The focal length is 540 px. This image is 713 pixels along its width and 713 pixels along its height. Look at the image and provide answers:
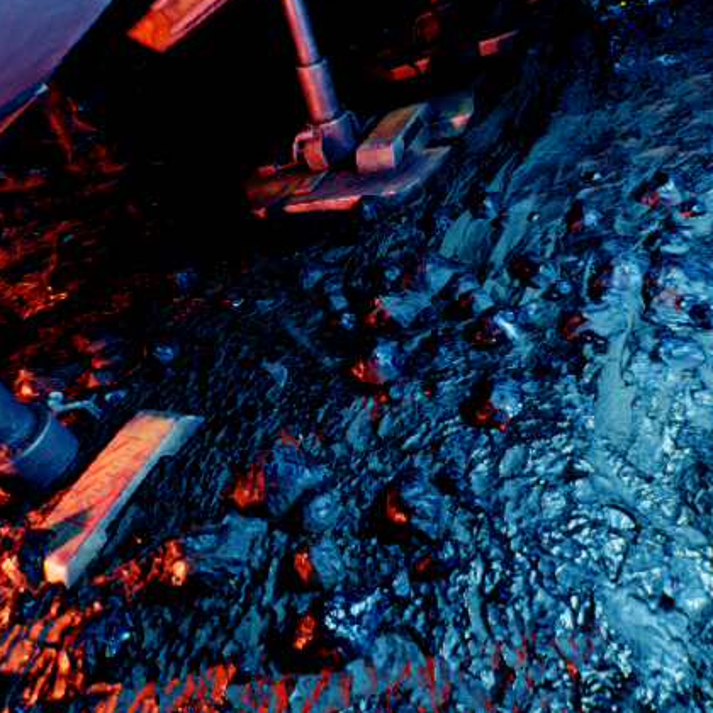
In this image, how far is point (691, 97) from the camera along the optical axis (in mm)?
3450

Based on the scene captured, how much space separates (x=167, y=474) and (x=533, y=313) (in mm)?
1858

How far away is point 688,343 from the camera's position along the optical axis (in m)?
2.10

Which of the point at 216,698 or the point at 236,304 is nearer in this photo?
the point at 216,698

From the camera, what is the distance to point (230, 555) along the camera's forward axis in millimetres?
2040

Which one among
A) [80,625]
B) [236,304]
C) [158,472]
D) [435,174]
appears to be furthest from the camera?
[435,174]

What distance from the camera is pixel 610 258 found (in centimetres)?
253

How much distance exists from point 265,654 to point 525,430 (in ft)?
3.81

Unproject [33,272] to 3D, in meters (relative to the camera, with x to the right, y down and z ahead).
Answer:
(-2.66, -0.72, 4.54)

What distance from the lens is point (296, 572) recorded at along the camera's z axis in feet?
6.40

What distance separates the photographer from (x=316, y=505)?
2.09 m

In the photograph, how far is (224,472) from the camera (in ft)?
7.96

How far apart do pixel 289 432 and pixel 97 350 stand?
5.74ft

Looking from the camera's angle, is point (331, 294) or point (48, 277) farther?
point (48, 277)

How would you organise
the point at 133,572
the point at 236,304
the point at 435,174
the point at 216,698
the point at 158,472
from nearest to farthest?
the point at 216,698 < the point at 133,572 < the point at 158,472 < the point at 236,304 < the point at 435,174

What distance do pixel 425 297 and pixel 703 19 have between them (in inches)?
151

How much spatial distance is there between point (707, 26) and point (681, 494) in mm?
4378

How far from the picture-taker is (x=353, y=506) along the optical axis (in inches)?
82.6

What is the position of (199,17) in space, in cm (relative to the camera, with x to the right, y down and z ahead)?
(-103, -223, 339)

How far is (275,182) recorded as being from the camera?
4.86 metres

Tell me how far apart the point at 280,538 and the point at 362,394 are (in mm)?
720

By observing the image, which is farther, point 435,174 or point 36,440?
point 435,174

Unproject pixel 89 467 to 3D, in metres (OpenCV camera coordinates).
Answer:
(-1.30, 0.52, 2.77)
